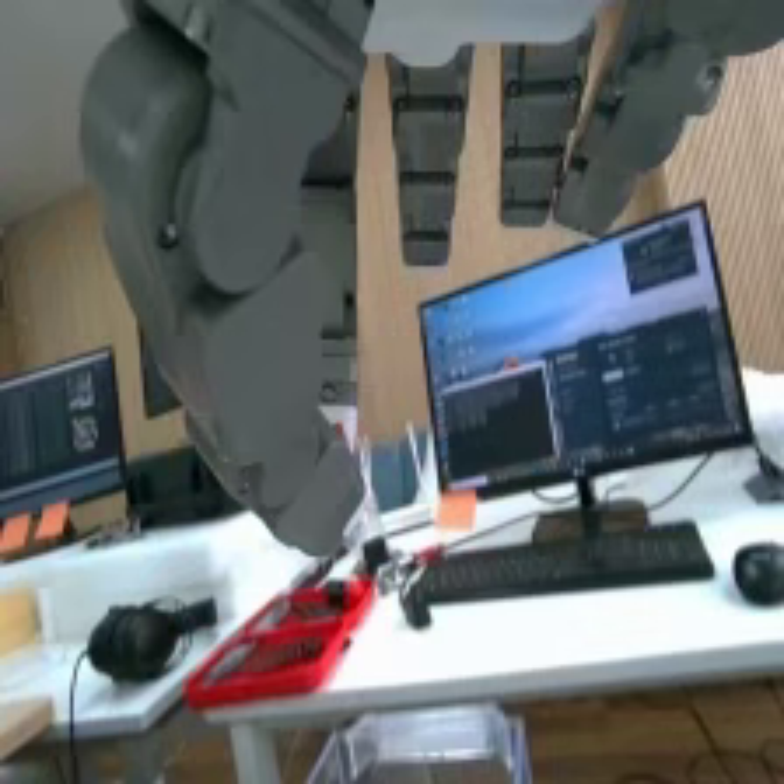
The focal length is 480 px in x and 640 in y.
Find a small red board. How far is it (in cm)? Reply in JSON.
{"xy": [299, 642], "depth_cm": 73.3}
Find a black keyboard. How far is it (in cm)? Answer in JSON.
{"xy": [666, 554], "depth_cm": 67.9}
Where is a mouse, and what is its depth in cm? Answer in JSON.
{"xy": [757, 568], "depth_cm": 54.6}
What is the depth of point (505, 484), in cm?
93.9
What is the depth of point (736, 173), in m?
2.118
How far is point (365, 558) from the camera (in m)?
0.992
